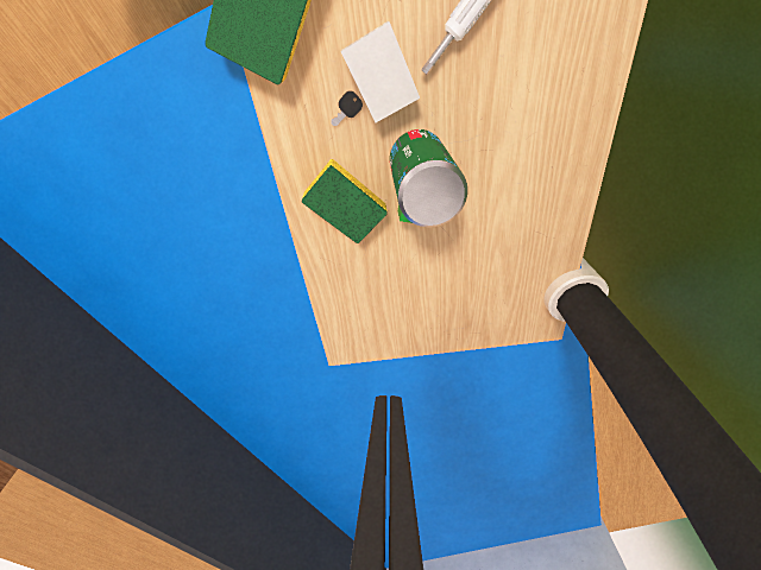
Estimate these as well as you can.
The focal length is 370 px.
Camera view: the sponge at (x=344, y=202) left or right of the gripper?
Left.

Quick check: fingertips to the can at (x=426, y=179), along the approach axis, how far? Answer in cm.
25.2 cm.

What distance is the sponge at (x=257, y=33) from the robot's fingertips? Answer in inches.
14.2 in.

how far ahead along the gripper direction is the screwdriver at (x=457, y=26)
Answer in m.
0.349 m.

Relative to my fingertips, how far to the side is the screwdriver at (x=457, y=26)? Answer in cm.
6.1 cm right.

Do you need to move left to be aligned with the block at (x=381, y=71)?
Yes.

